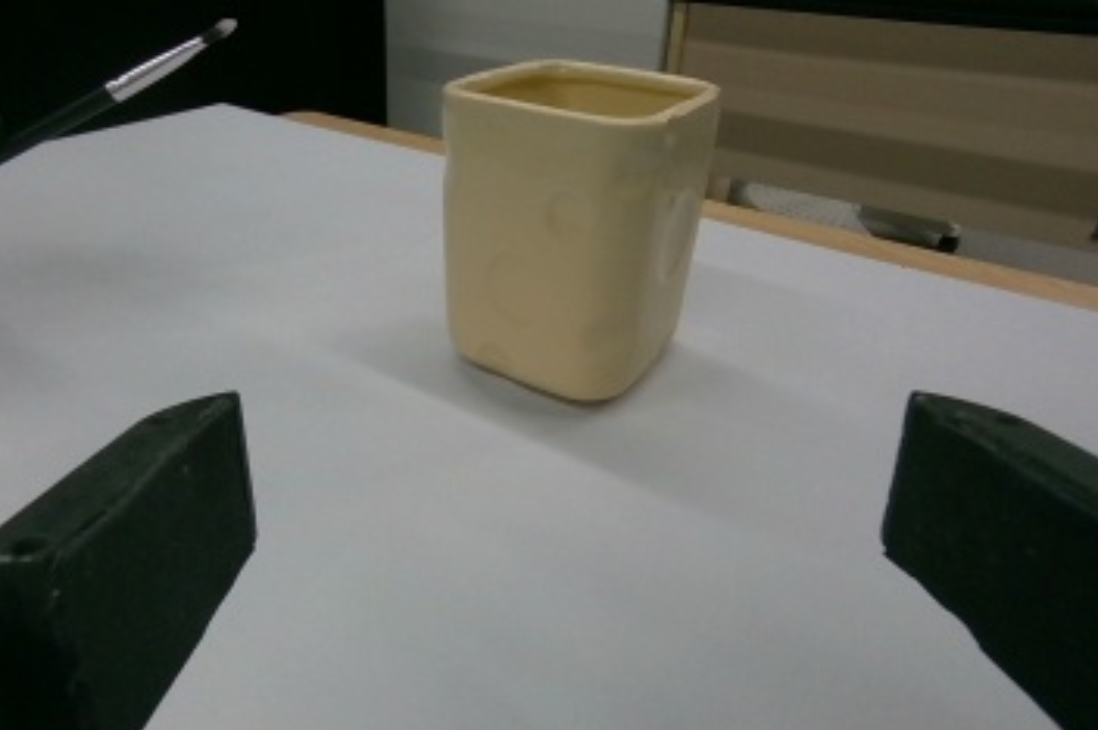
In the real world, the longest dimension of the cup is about 5.2in.
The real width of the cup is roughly 3.6in.
